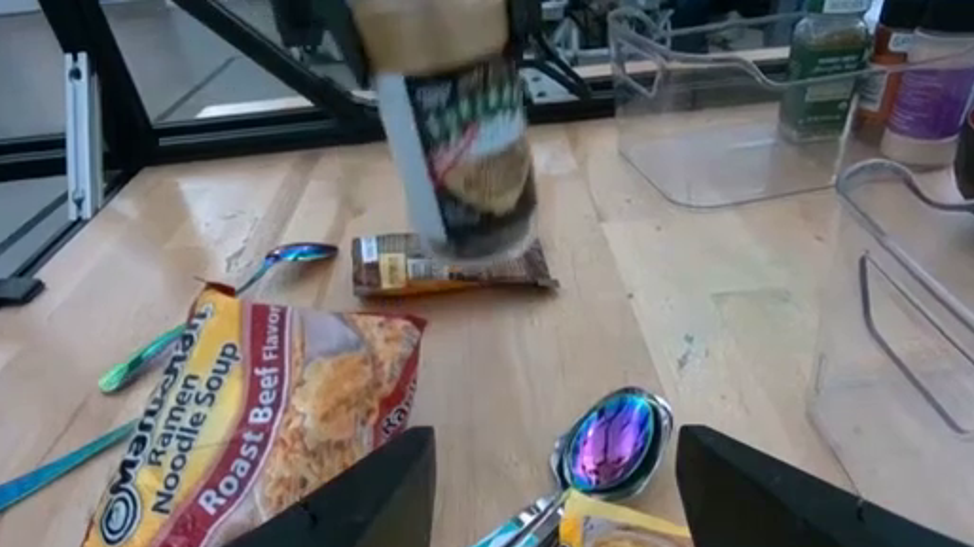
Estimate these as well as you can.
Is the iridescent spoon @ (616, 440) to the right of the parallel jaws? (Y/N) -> Y
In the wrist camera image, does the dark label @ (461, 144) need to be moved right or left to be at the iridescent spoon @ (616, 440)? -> right
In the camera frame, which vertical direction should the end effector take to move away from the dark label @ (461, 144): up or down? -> down
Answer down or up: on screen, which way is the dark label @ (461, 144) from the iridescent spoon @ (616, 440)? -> up
